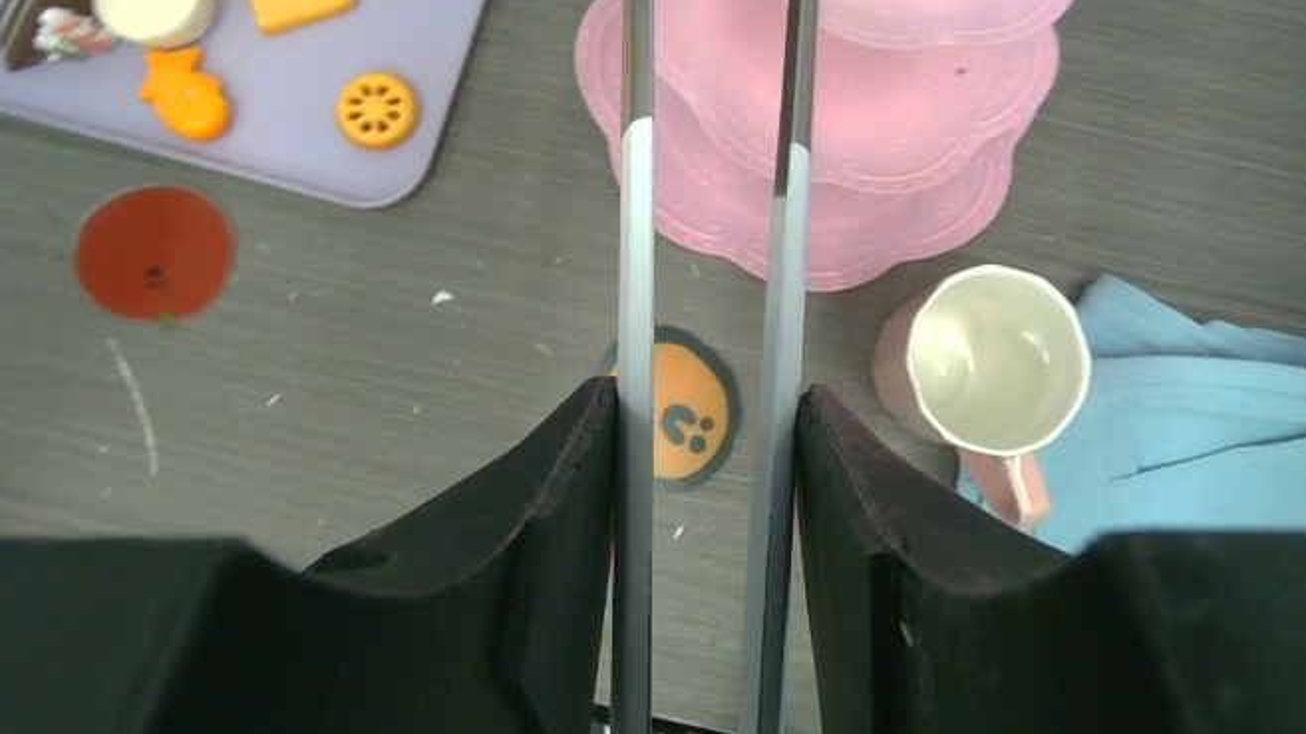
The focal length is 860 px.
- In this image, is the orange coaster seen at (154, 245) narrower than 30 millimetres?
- no
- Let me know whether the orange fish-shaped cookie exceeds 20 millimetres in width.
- yes
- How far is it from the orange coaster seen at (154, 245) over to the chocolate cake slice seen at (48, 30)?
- around 125 millimetres
